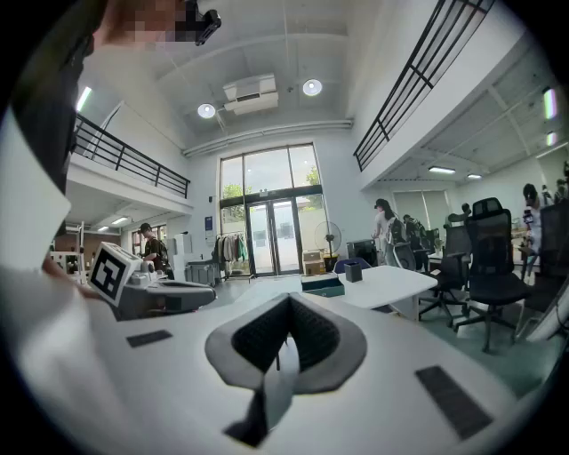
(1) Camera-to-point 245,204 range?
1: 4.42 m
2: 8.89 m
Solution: 1: 4.42 m
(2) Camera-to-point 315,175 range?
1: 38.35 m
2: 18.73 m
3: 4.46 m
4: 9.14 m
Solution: 3: 4.46 m
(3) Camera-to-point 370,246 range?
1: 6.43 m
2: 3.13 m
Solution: 2: 3.13 m
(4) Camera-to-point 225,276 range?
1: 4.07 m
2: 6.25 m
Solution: 1: 4.07 m
